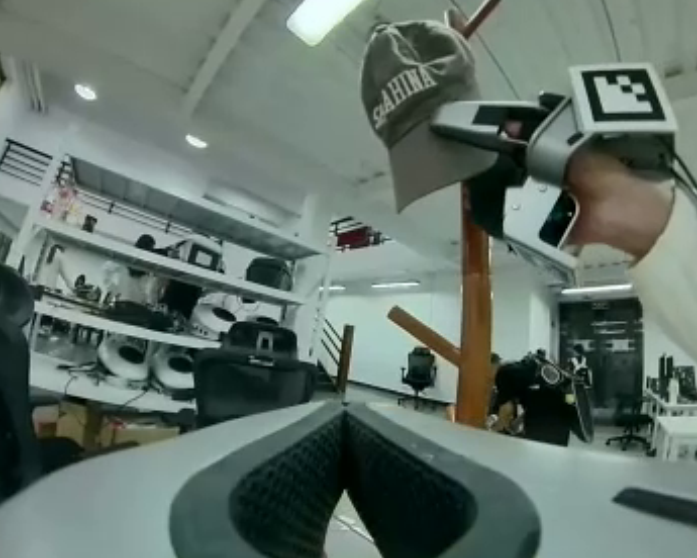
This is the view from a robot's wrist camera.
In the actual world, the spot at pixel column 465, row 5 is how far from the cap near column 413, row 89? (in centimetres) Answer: Approximately 156 cm.
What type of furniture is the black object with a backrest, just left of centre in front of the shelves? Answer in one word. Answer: Chair
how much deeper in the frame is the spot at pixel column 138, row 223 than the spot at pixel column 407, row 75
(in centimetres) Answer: 518 cm farther.
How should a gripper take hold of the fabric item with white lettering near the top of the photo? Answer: Pinch it gently by the brim and lift it clear of the wooden post without crushing it.
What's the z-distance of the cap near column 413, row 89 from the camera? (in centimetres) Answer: I'd say 24 cm.
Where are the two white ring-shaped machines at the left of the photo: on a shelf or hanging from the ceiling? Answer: On a shelf
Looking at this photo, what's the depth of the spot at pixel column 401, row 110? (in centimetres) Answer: The spot at pixel column 401, row 110 sits about 26 cm away.
